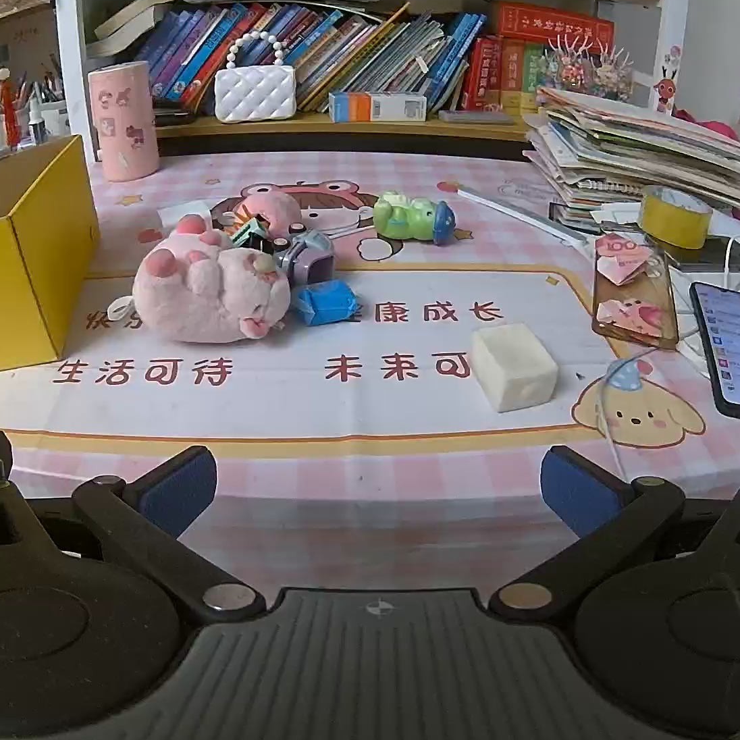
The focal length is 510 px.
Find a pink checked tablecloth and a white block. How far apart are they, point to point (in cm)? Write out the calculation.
Pink checked tablecloth: at (381, 422), depth ≈ 30.2 cm
White block: at (514, 364), depth ≈ 30.3 cm
Difference in the image plane ≈ 8.9 cm
Depth difference = 30.3 − 30.2 = 0.1 cm
Straight-line distance = √(difference in the image plane² + depth difference²) = √(8.9² + 0.1²) = 8.9 cm
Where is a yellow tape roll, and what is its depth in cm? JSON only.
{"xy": [675, 216], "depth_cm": 47.5}
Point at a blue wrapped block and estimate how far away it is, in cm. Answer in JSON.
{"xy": [327, 302], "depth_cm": 36.8}
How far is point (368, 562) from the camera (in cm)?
26.4
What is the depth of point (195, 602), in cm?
5.4
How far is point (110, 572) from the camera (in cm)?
5.6
